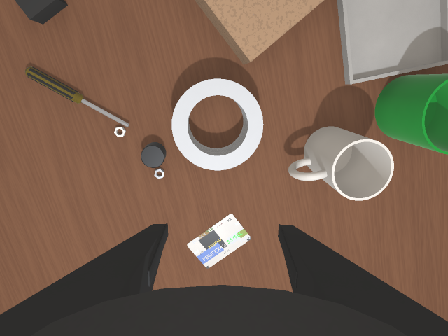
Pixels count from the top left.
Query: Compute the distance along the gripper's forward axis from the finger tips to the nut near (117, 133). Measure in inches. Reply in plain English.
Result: To be level with the nut near (117, 133), the gripper must still advance 12.4 in.
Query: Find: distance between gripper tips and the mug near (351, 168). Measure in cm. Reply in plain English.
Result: From the fingertips, the distance to the mug near (351, 168) comes to 37.3 cm.
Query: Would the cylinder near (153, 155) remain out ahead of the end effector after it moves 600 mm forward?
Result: No
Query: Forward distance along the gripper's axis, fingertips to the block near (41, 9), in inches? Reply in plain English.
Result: The fingertips would draw even with the block near (41, 9) after a forward move of 11.2 in.
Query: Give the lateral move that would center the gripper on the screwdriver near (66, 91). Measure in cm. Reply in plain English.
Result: Taken left-right from the claw, the screwdriver near (66, 91) is located 20.3 cm left.
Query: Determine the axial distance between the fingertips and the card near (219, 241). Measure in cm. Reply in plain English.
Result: Measured along the approach axis, the fingertips are short of the card near (219, 241) by 32.7 cm.
